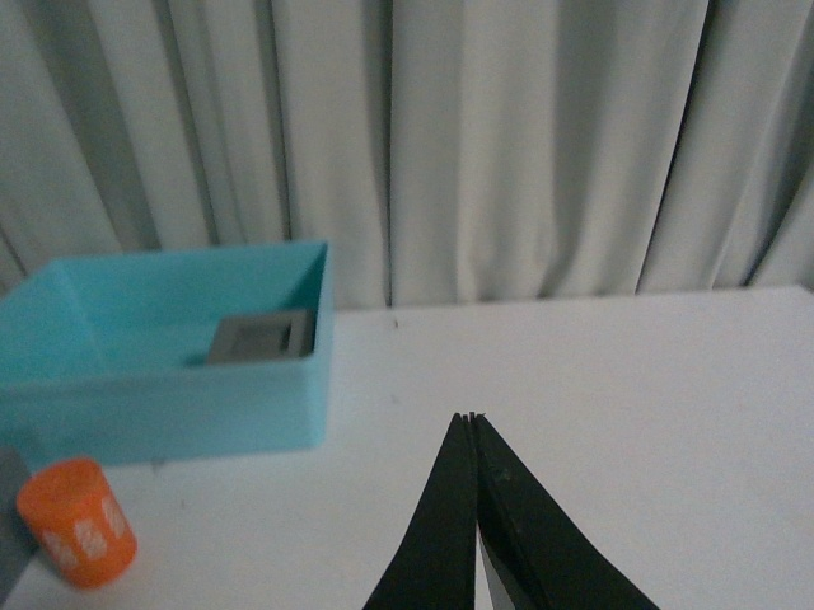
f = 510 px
The orange cylinder at (71, 514) — how long is it (centimeters)? Return JSON. -> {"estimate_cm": 9.3}
Find the distance between the orange cylinder at (71, 514) and the camera. Report lengths in centimeters. Return JSON. -> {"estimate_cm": 31.6}
